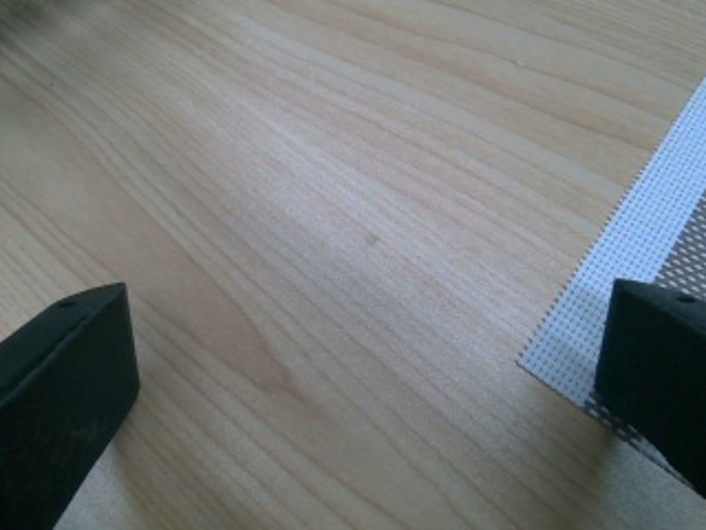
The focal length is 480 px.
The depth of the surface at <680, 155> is 128 millimeters.
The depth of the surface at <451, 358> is 99 millimeters.
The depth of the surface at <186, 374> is 94 millimeters.
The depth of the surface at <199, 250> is 107 millimeters.
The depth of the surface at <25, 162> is 115 millimeters.
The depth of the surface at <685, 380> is 69 millimeters.
